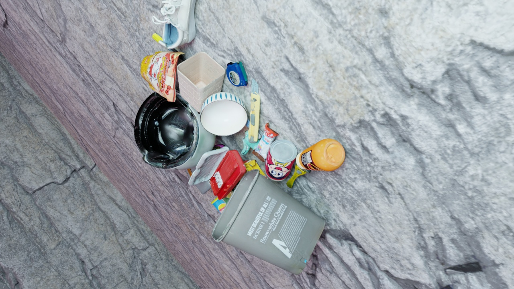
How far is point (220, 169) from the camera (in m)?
0.98
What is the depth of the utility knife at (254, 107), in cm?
88.5
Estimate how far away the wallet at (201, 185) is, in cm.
119.7
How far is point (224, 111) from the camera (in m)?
0.88
